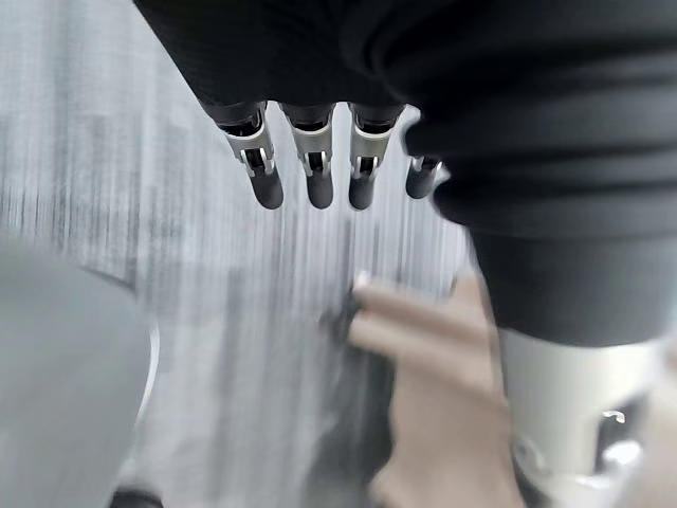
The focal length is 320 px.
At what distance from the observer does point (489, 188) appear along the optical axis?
6.4 centimetres

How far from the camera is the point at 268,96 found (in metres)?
0.083

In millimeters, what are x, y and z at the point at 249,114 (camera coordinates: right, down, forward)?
(-32, -49, 105)

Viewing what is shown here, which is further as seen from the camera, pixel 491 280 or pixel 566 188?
pixel 491 280

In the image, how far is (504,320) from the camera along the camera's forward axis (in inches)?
3.24

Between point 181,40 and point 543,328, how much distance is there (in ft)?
0.333

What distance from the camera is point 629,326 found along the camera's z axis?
6.7cm

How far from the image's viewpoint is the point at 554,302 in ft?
0.228

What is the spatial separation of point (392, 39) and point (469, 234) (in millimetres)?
45

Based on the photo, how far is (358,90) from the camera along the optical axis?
79 mm

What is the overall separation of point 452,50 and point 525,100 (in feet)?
0.046

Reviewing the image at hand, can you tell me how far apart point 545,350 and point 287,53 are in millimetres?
90

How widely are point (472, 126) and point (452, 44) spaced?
13mm

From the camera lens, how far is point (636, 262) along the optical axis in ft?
0.198

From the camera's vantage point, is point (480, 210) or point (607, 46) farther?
point (480, 210)

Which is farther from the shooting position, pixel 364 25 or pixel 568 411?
pixel 568 411

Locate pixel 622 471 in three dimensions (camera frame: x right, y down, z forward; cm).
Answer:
(7.9, 6.0, 9.1)

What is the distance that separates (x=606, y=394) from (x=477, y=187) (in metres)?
0.060

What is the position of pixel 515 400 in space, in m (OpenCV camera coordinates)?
(0.048, 0.039, 0.091)

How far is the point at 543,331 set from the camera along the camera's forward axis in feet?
0.246

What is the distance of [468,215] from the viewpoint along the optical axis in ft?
0.227
